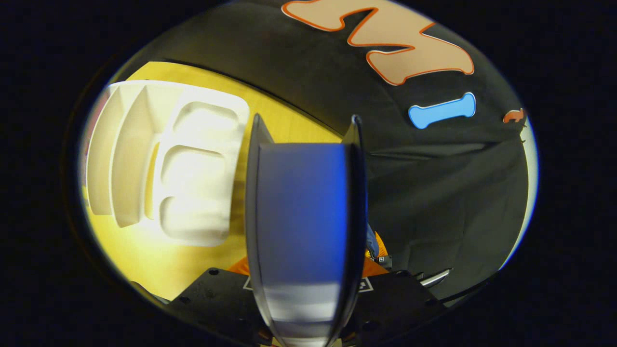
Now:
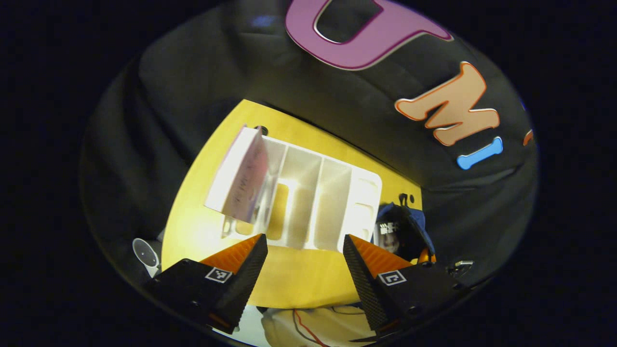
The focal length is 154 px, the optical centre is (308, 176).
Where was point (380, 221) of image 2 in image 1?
hidden
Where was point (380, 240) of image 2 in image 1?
hidden
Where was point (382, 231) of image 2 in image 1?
hidden
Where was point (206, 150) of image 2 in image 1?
out of view
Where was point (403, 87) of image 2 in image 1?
out of view
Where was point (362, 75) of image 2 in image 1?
out of view
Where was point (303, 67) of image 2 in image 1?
out of view
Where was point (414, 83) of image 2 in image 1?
out of view
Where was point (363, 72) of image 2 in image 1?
out of view
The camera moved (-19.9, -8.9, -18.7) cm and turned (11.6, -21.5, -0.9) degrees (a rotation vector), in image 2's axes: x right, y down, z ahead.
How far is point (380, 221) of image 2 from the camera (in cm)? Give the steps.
Match in image 1: hidden, so can't triangulate
Estimated depth ≈ 54.7 cm
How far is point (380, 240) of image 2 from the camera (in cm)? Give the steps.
Match in image 1: hidden, so can't triangulate
Estimated depth ≈ 51.6 cm
